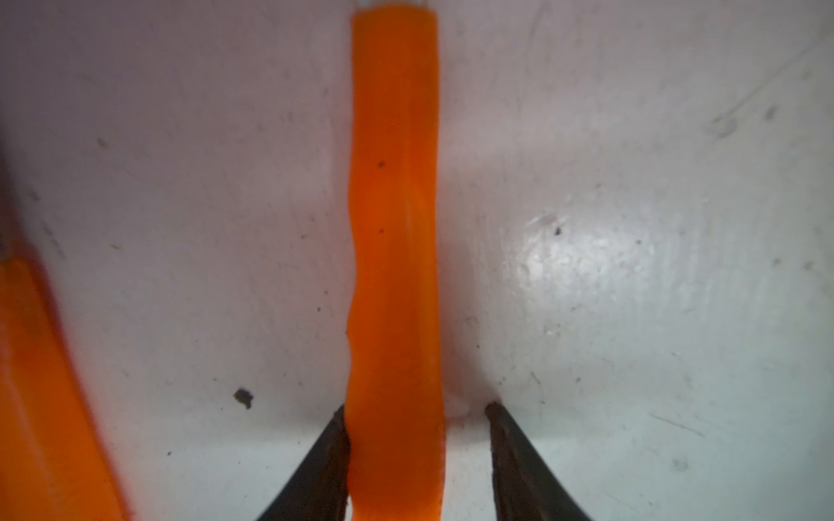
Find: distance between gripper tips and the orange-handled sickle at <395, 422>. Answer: Approx. 2.4 cm
